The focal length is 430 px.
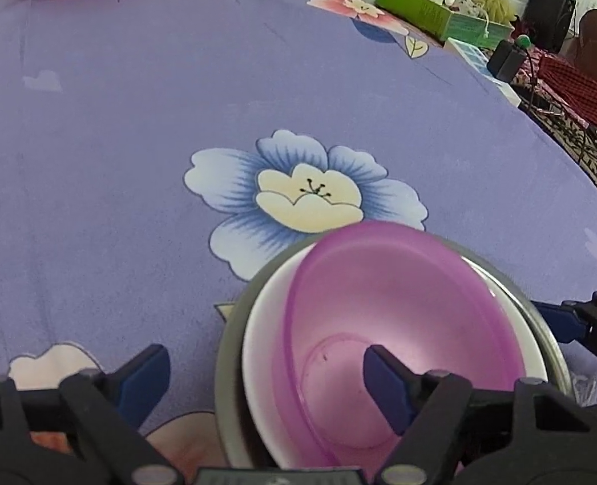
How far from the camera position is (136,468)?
0.059 metres

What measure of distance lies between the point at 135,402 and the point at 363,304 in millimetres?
97

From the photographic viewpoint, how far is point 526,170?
1.108 feet

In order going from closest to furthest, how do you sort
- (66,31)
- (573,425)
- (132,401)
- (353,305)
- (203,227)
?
(573,425)
(132,401)
(353,305)
(203,227)
(66,31)

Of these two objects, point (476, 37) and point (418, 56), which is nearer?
point (418, 56)

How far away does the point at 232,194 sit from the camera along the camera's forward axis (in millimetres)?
234

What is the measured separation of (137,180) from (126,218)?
29 millimetres

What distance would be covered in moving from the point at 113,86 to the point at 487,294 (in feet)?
0.923

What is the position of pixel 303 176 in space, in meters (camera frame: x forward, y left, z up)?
(0.258, -0.003, 0.040)

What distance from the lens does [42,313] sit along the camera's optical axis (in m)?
0.161

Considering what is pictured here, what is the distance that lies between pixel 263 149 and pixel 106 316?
14.8 centimetres

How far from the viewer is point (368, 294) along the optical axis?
167mm

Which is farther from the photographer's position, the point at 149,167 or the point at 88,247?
the point at 149,167

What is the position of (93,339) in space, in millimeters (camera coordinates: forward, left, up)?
(161, 86, -41)

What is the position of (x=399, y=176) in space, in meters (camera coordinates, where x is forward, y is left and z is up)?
(0.281, -0.068, 0.045)

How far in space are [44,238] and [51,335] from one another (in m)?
0.055

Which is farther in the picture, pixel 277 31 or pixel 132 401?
pixel 277 31

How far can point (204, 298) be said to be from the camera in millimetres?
188

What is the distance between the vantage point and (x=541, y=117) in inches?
25.83

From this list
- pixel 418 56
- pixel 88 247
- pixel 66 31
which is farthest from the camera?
pixel 418 56

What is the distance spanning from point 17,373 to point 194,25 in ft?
1.181

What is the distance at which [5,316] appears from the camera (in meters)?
0.154

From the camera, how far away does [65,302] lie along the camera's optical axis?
0.167 m
